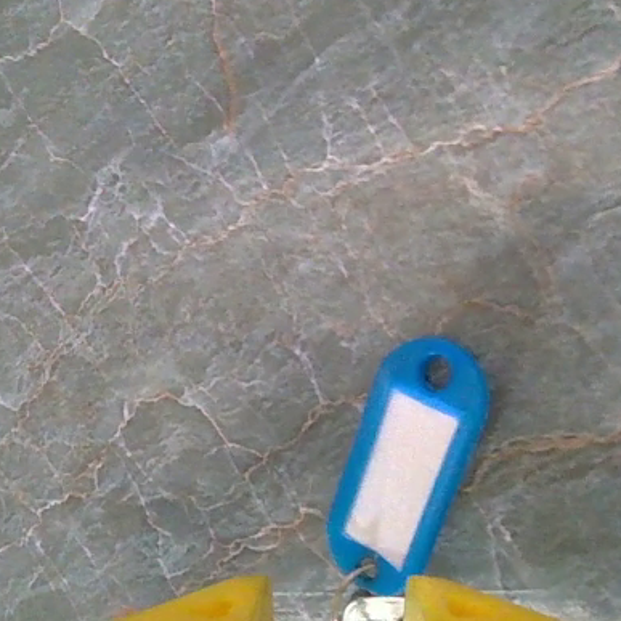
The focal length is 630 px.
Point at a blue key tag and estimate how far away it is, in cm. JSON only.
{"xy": [422, 421], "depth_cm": 10.9}
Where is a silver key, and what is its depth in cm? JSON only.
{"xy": [373, 618], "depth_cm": 12.3}
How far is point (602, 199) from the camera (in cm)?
10.0
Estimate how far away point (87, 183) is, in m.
0.129
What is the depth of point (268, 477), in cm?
12.6
